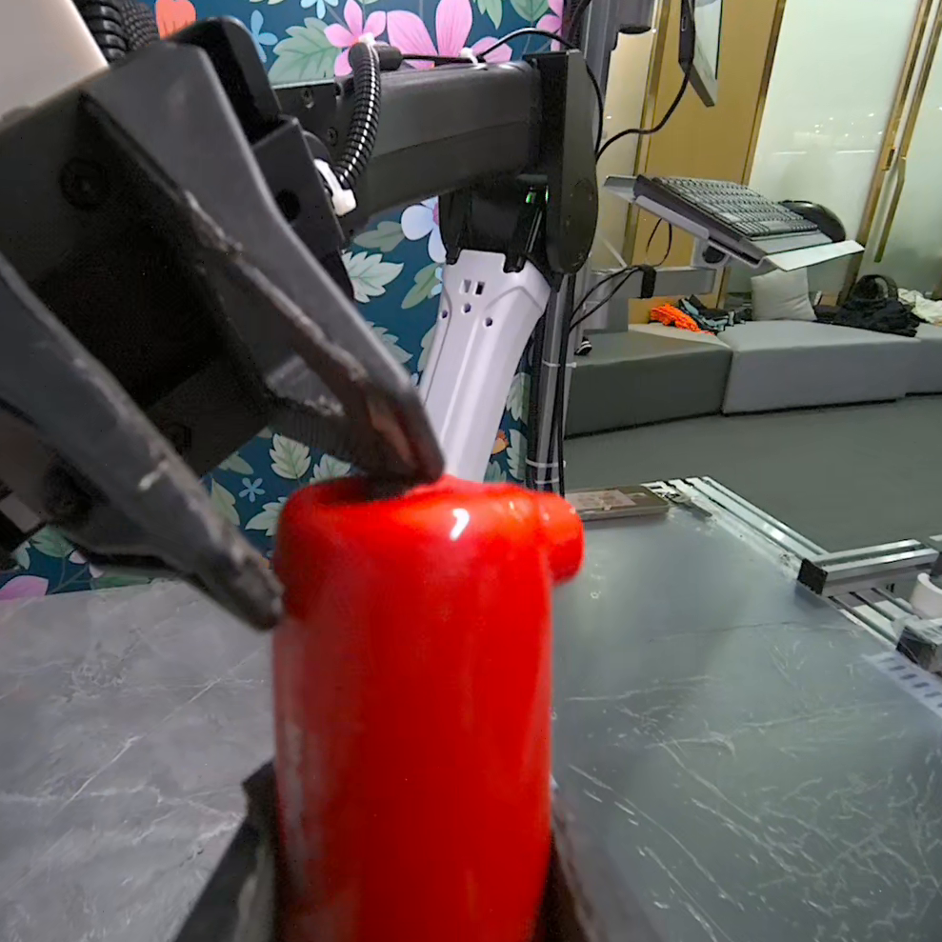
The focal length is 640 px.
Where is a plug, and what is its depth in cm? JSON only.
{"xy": [562, 529], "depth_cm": 7.9}
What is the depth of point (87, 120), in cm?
10.3
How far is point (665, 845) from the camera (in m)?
0.424
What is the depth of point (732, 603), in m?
0.693
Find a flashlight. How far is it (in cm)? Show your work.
Pixel: (414, 725)
Opposite edges: (277, 749), (551, 754)
Span in the image = √((551 - 277)² + (754 - 749)²) = 274 px
True span ≈ 3.1 cm
Depth = focal length · true span / span in the image = 640 · 3.1 / 274 = 7.2 cm
